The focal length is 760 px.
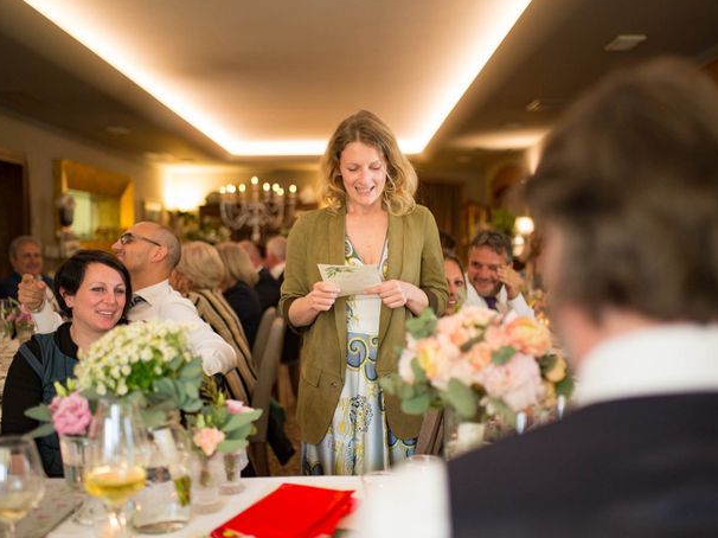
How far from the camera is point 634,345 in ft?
2.31

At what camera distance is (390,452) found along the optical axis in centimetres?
239

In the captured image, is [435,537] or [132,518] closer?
[435,537]

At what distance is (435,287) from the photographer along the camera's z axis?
254 centimetres

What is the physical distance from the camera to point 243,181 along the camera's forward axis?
13.2m

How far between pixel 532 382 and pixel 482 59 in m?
5.13

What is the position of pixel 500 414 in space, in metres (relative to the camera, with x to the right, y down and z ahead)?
(0.25, 0.26, 1.35)

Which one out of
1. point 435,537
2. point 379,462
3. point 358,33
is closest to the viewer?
point 435,537

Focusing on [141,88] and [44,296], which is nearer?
[44,296]

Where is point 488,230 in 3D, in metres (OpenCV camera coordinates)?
(0.73, -0.22, 4.29)

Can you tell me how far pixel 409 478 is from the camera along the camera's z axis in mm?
759

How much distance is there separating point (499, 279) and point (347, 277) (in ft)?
6.25

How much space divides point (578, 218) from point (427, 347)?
0.65 meters

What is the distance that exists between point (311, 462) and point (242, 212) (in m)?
7.62

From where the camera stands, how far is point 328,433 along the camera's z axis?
2.39 metres

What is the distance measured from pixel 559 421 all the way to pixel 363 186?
1.77 meters

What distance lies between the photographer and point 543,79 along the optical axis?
615 cm

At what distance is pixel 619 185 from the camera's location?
0.68 m

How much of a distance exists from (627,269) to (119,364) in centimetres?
105

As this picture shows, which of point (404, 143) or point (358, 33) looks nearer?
point (358, 33)

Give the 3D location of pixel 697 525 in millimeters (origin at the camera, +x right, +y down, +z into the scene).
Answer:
(284, 216, 635)

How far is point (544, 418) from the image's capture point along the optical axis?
145 centimetres

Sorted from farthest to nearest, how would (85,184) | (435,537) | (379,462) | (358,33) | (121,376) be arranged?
(85,184) → (358,33) → (379,462) → (121,376) → (435,537)
